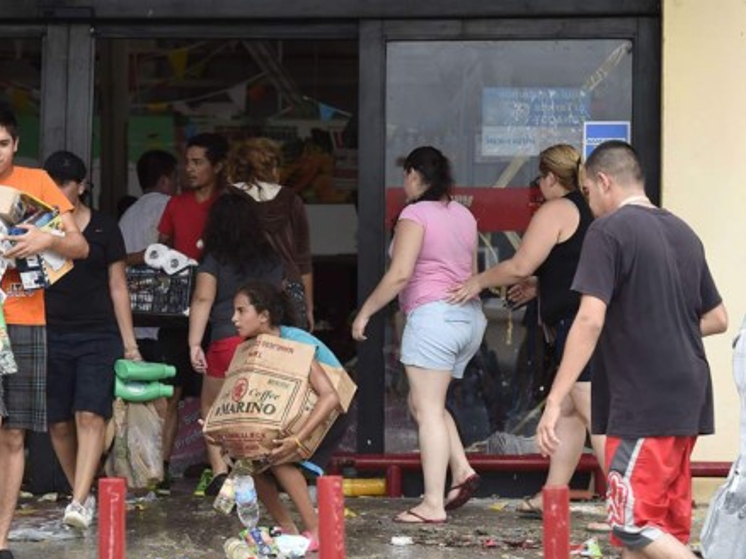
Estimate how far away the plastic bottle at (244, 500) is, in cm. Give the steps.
Edge pixels: (239, 461), (250, 530)
Actual size ≈ 32.7 cm
Size in the image = √((250 - 239)² + (530 - 461)²) = 70 px
Focal length ≈ 2990 px
Depth = focal length × actual size / size in the image = 2990 × 32.7 / 70 = 1396.8 cm
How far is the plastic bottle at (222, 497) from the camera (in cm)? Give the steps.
Edge pixels: (231, 475), (214, 509)
Actual size ≈ 18.2 cm
Size in the image = √((231 - 214)² + (509 - 475)²) = 38 px
Depth = focal length × actual size / size in the image = 2990 × 18.2 / 38 = 1432.1 cm
